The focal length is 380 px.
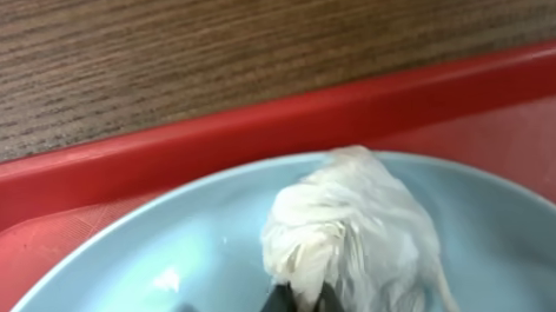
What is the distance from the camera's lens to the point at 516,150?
0.103 metres

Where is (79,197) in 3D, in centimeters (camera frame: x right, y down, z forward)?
(-4.8, 1.0, 9.7)

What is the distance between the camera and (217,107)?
4.11 inches

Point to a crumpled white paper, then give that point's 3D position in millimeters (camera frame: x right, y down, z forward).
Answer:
(353, 231), at (18, 18, 90)

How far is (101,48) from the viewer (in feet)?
0.341

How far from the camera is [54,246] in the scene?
10.0cm

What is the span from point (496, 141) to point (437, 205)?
0.088 ft

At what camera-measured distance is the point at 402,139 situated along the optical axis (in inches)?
4.03

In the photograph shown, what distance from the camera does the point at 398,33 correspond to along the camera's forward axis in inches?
4.13

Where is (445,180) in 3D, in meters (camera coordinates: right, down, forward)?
(0.042, 0.006, 0.093)

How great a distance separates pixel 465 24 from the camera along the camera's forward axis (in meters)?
0.105

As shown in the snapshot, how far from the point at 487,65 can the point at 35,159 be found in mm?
107

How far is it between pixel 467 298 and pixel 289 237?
0.051 m

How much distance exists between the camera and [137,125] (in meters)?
0.104

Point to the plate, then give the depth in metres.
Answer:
(542,261), 0.094 metres

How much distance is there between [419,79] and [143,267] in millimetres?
82
